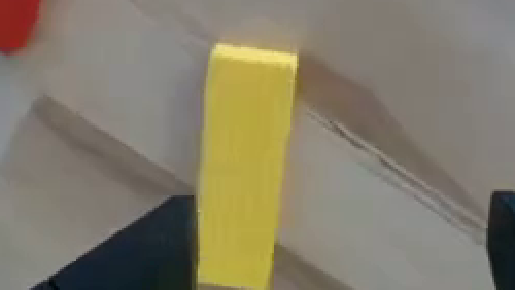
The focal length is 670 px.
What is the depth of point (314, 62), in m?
0.20
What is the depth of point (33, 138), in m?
0.21
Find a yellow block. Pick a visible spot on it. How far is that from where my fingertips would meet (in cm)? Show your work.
Where the fingertips would meet: at (352, 220), depth ≈ 10.9 cm
Yellow block: at (254, 75), depth ≈ 18.6 cm
Ahead = object depth − fingertip depth = 18.6 − 10.9 = 7.7 cm
Right of the fingertips ≈ -2.0 cm
Down from the fingertips ≈ -2.7 cm
Total distance = √(ahead² + right² + down²) = √(7.7² + (-2.0)² + (-2.7)²) = 8.4 cm
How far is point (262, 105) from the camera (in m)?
0.19
